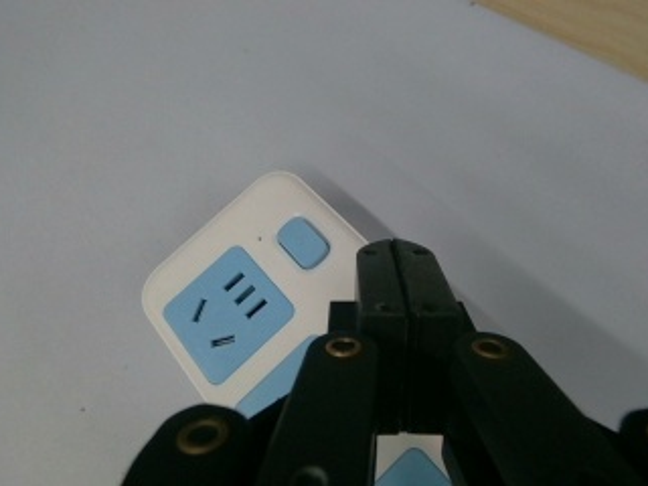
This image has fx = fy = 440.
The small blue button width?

1.2 centimeters

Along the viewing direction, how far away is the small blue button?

14.5 centimeters

